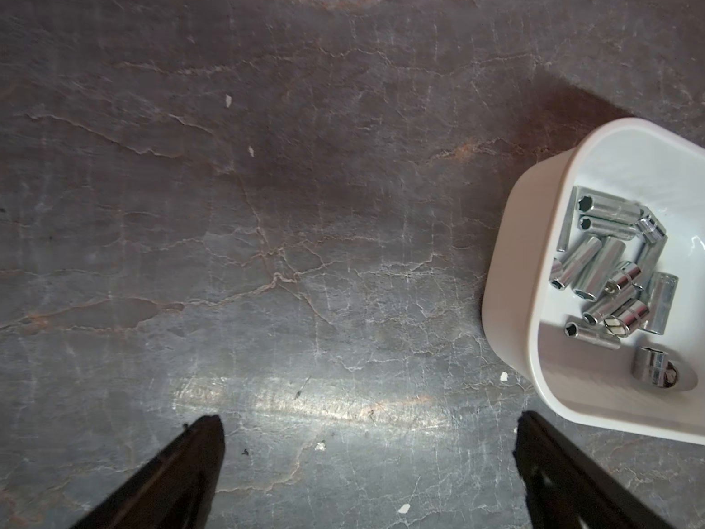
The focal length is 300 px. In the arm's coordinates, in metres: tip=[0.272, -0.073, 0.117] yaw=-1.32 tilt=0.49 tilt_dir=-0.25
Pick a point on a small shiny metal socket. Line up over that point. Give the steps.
Small shiny metal socket: pixel (586, 334)
Spot straight below the gripper: (327, 331)
Gap right in the image ≈ 0.202 m
Gap up in the image ≈ -0.015 m
Image right, in the arm's axes = (cos(yaw), sin(yaw)) = (cos(-1.32), sin(-1.32)) = (0.248, -0.969)
Image up, in the arm's axes = (-sin(yaw), cos(yaw)) = (0.969, 0.248)
Move = gap right × image right + gap up × image up = 0.202 × (0.248, -0.969) + (-0.015) × (0.969, 0.248) = (0.036, -0.199) m
New position = tip + move = (0.272, -0.073) + (0.036, -0.199) = (0.308, -0.272) m
Distance to move = √(0.036² + (-0.199)²) = 0.202 m
Lined up before the move (within 0.02 m)? 0.202 ≥ 0.02, so no
